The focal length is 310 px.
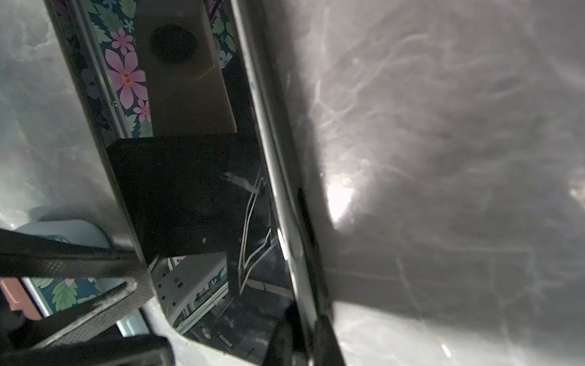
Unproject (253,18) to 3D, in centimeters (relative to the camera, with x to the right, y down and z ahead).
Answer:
(-1.0, -3.9, 7.6)

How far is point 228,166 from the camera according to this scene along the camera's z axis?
10.0 centimetres

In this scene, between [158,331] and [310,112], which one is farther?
[158,331]

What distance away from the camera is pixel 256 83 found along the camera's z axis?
80 mm

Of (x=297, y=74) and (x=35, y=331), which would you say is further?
(x=35, y=331)

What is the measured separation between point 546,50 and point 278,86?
0.194 ft

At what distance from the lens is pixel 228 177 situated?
0.335ft

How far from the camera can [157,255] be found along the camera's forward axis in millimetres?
128

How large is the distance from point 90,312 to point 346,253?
108mm

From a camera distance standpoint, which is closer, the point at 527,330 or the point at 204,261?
the point at 527,330

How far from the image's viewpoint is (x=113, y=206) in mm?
142

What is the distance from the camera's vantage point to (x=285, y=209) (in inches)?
3.65

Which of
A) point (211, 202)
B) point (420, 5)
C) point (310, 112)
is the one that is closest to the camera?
point (420, 5)

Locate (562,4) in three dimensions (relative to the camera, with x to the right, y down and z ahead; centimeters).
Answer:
(5.0, -3.1, 5.4)

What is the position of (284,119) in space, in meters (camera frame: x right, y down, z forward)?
(-0.002, -0.017, 0.086)

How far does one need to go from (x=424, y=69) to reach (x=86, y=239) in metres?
0.153

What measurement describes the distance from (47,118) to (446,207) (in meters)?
0.159

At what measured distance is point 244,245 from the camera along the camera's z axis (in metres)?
0.111

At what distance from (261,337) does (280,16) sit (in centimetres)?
10.5

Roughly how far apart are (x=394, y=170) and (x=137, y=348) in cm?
9.0

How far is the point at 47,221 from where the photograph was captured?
0.571 ft

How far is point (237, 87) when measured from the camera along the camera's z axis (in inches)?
3.42

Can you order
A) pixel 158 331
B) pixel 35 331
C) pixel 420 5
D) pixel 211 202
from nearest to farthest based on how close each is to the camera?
pixel 420 5
pixel 211 202
pixel 35 331
pixel 158 331
